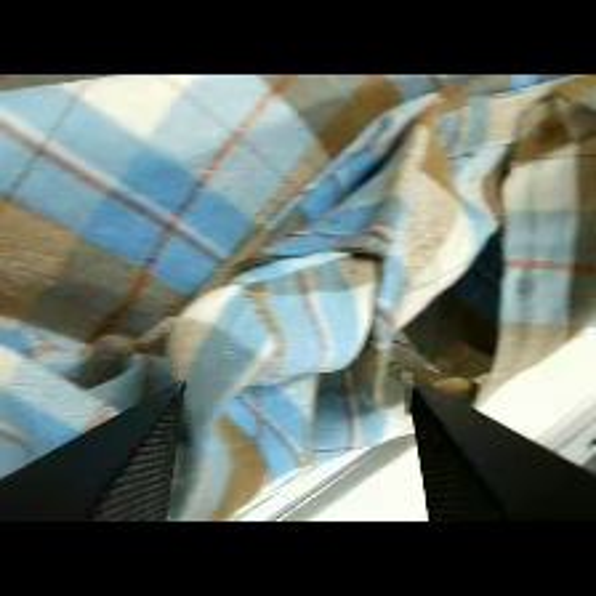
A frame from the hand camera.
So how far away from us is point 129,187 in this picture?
23.7 cm
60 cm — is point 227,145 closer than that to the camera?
yes
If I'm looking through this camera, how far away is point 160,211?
24.5 cm
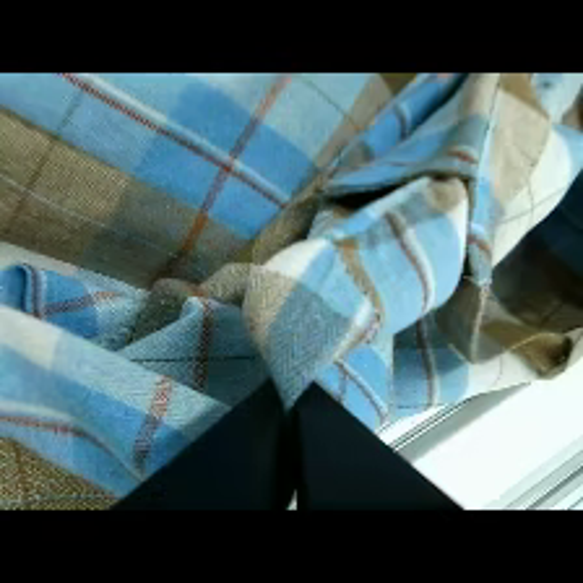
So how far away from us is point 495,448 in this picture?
36.9 cm
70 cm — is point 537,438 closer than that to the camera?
yes
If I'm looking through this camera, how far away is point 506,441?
37.1 cm
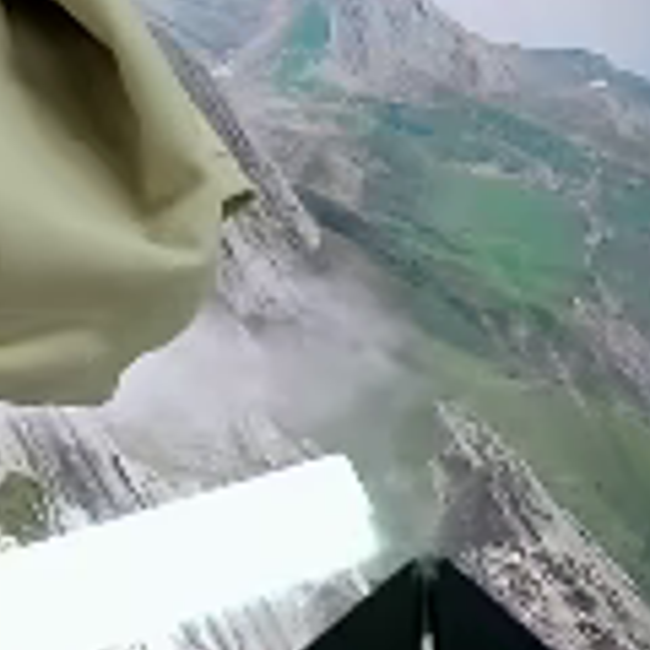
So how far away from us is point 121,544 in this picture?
54.6 cm
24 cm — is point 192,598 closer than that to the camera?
no
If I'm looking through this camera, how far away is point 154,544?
54.9 cm
